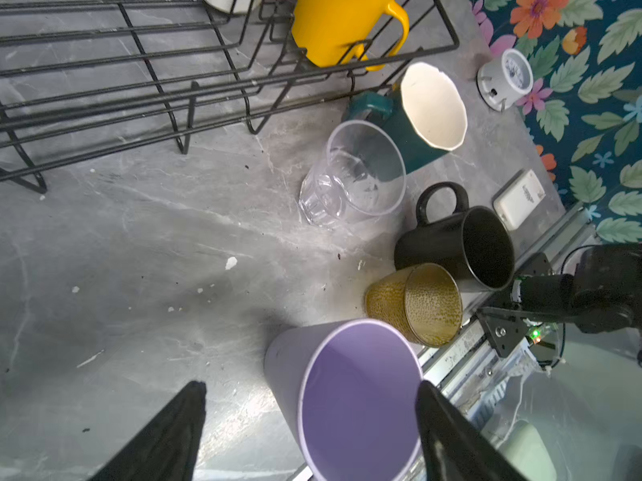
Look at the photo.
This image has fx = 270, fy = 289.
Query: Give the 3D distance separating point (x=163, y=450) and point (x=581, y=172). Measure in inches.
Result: ~30.8 inches
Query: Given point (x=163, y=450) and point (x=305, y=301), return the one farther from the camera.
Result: point (x=305, y=301)
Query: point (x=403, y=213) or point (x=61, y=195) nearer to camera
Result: point (x=61, y=195)
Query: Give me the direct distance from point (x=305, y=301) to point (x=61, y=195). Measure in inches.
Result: ~9.0 inches
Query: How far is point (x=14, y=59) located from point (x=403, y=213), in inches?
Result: ~16.1 inches
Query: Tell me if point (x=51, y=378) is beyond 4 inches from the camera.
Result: yes
